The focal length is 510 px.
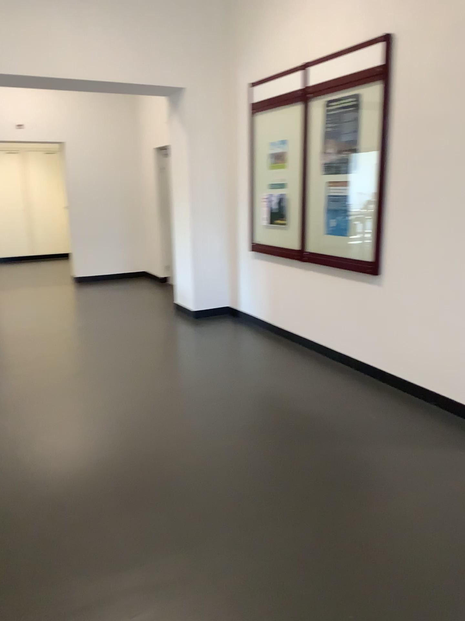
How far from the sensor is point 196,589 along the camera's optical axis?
1.90 m

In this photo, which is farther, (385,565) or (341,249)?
(341,249)

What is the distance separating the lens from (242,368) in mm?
4184

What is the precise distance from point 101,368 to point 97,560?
229 cm

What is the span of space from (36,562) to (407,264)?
275cm

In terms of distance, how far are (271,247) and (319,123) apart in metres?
1.24

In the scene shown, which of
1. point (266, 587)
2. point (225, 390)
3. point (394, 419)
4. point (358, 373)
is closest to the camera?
point (266, 587)

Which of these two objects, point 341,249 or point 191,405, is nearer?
point 191,405

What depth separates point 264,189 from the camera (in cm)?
489

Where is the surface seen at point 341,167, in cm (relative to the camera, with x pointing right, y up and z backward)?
(82, 108, -392)

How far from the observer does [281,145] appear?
4570 millimetres

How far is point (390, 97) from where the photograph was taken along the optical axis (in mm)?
3443

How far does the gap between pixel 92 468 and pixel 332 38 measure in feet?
11.3

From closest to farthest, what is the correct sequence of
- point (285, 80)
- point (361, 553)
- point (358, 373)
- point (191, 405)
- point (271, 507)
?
point (361, 553), point (271, 507), point (191, 405), point (358, 373), point (285, 80)

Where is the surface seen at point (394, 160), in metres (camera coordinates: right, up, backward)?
(1.09, 1.00, -3.46)

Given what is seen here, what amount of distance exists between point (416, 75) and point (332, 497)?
2.57 m

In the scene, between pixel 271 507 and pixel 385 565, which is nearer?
pixel 385 565

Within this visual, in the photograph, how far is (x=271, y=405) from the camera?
347 cm

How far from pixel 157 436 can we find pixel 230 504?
80cm

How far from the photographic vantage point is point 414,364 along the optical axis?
139 inches

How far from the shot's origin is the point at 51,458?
9.25 feet

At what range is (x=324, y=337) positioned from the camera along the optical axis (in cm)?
440

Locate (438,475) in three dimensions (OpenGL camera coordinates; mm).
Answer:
(1038, -843, -2604)
